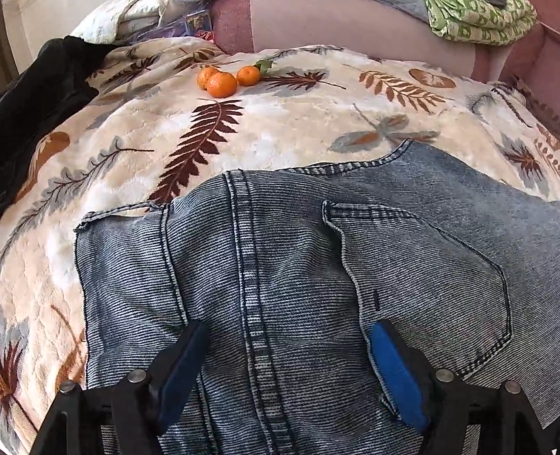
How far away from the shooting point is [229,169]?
0.705 ft

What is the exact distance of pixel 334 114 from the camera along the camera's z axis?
0.908 feet

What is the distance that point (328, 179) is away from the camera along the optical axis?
0.17m

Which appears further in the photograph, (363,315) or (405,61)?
(405,61)

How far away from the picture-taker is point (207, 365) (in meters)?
0.09

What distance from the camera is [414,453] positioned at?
0.07 m

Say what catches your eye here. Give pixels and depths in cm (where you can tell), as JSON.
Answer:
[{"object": "leaf-patterned blanket", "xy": [289, 132], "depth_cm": 25.1}, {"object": "jeans", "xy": [289, 268], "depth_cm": 11.5}, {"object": "black garment", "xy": [5, 132]}, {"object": "green patterned cloth", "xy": [477, 9]}, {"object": "curved back pocket", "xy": [425, 285], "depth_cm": 11.4}]

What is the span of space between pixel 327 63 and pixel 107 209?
42.5cm

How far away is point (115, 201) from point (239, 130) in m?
0.14

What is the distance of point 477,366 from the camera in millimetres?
87

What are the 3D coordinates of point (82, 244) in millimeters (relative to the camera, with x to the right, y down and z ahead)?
(-120, 6, 124)

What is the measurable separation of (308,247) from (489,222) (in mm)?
153

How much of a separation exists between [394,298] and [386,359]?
3.5 centimetres

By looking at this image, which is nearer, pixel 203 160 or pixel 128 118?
pixel 203 160

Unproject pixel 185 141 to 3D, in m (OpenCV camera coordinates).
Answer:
(-0.096, -0.088, 0.243)

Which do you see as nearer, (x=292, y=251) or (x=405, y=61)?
(x=292, y=251)

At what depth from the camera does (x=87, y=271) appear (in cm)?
11.6

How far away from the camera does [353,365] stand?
0.09m
